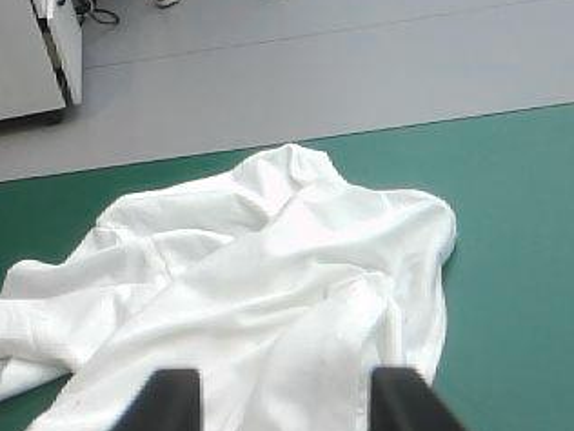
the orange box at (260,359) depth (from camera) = Not in the image.
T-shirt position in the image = (255,295)
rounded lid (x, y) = Not in frame.
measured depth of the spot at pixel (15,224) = 0.69m.
